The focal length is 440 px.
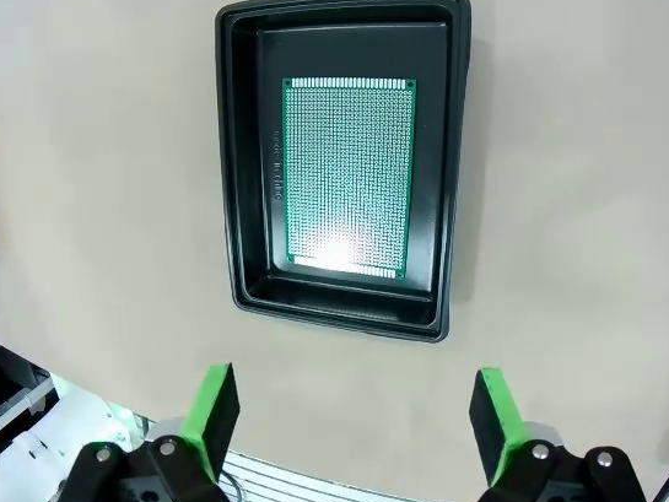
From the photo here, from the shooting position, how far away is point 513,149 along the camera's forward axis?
0.226m

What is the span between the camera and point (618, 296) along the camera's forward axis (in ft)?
0.757

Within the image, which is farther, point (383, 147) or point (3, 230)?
point (3, 230)

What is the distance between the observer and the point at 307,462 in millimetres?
362

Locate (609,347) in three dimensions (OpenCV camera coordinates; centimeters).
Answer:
(17.9, 6.3, 24.3)

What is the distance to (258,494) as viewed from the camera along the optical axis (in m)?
0.623

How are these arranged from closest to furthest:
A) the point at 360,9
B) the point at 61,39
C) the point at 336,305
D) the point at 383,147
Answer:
the point at 360,9
the point at 383,147
the point at 336,305
the point at 61,39

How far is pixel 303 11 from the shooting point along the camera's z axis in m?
0.212

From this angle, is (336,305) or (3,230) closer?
(336,305)

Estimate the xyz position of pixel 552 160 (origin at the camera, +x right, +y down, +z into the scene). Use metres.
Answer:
(0.122, -0.051, 0.221)

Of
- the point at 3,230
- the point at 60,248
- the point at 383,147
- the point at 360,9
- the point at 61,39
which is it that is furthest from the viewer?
the point at 3,230

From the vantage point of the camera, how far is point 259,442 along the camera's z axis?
1.219ft

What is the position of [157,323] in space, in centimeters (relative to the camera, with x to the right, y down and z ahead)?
(-15.6, 6.3, 36.2)

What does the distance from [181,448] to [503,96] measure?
0.223 metres

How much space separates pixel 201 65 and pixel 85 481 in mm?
262

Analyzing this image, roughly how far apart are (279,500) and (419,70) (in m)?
0.643

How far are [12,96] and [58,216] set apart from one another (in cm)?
14.1

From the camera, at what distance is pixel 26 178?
0.369 meters

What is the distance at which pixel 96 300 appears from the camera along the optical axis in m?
0.383

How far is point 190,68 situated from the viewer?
0.891 feet

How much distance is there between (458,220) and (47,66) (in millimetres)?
373

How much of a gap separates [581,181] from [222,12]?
224 millimetres

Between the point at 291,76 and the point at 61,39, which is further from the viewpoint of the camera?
the point at 61,39
